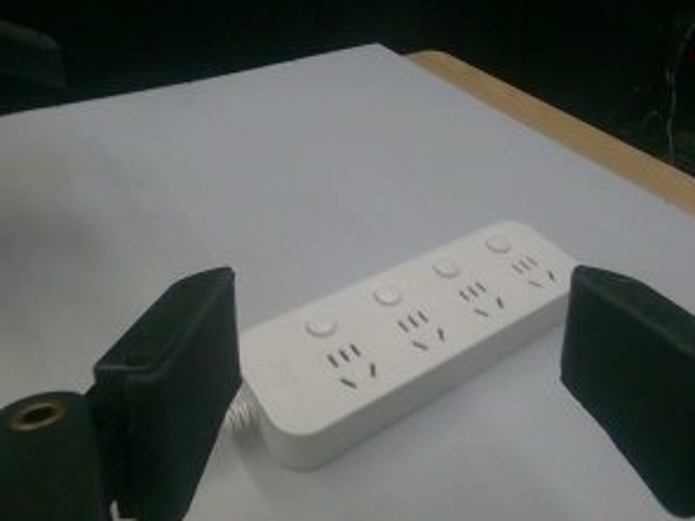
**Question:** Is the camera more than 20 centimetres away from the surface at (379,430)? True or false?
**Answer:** True

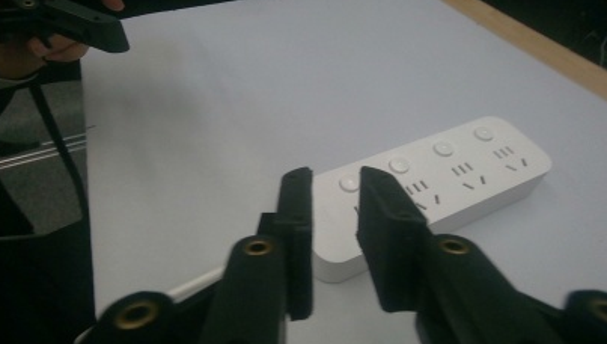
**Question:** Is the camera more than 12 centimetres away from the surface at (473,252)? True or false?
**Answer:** False

